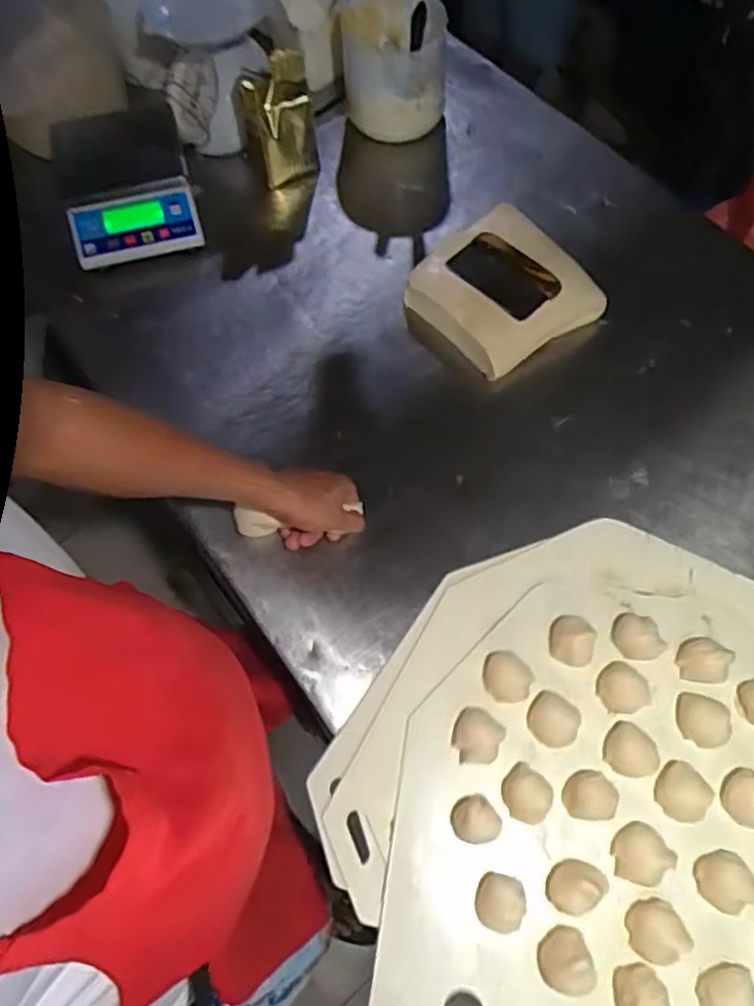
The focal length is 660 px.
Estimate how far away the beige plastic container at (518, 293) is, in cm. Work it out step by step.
Endpoints: (446, 236), (559, 337)
True size ≈ 21.0 cm
Apparent size = √((559 − 446)² + (337 − 236)²) = 152 px
Depth = focal length × true size / apparent size = 660 × 21.0 / 152 = 91.2 cm
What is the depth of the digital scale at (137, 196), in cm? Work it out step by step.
Endpoints: (106, 114), (143, 260)
True size ≈ 22.9 cm
Apparent size = √((143 − 106)² + (260 − 114)²) = 151 px
Depth = focal length × true size / apparent size = 660 × 22.9 / 151 = 100.1 cm
